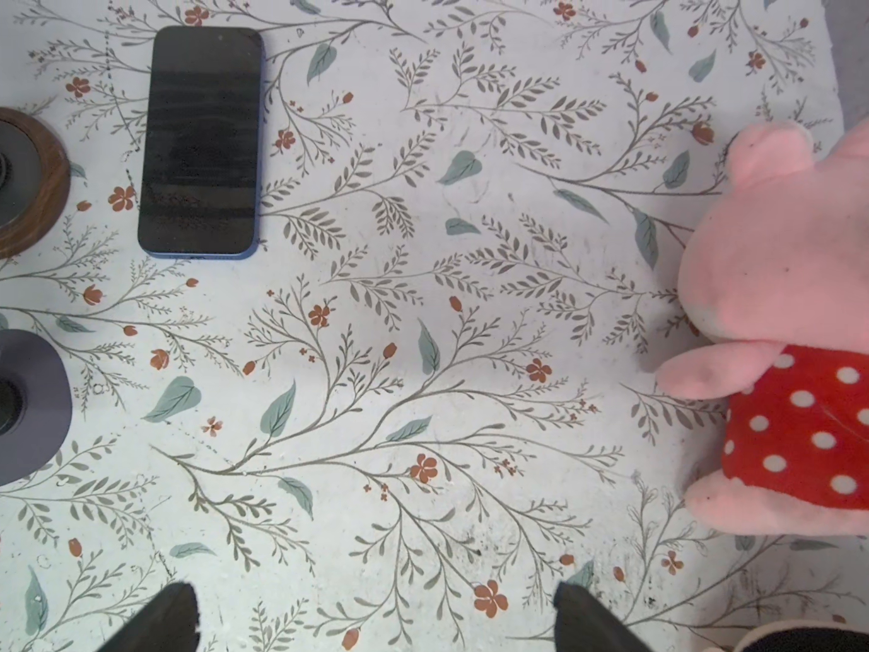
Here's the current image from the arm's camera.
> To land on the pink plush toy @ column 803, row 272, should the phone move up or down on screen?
down
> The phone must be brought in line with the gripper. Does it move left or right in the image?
right
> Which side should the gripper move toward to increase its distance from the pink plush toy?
left
